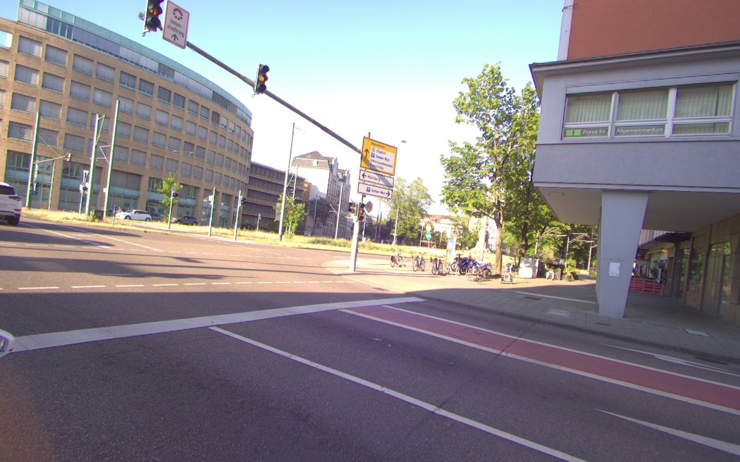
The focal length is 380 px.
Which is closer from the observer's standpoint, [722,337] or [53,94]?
[722,337]

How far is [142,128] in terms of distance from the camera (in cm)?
5903

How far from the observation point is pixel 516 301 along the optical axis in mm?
13509

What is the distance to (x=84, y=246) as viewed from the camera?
12.5m

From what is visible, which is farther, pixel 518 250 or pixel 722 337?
pixel 518 250

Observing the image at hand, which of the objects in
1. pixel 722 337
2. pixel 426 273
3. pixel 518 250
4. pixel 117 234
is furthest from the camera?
pixel 518 250

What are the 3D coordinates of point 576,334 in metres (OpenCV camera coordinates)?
(5.17, 2.28, 9.61)

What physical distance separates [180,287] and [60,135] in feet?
195

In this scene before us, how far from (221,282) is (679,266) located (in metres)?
28.5

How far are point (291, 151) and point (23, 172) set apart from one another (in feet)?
129

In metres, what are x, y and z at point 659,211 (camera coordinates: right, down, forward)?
(11.70, -1.18, 15.45)

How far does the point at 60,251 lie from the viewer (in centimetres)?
1080

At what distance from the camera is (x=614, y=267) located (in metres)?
12.5

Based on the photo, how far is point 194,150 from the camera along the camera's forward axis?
222 ft

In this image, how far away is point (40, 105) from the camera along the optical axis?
1966 inches

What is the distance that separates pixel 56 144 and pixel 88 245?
52.1 m

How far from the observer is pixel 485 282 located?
2235 cm

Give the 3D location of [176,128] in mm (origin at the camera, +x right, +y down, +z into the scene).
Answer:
(-32940, -18300, 64226)

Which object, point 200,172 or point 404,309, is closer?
point 404,309

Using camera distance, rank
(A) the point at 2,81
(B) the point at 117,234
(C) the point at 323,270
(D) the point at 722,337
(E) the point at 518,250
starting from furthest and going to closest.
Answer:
(A) the point at 2,81, (E) the point at 518,250, (B) the point at 117,234, (C) the point at 323,270, (D) the point at 722,337

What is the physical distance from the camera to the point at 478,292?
1536 centimetres

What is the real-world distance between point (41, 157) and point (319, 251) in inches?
1820

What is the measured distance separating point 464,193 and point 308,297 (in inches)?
790
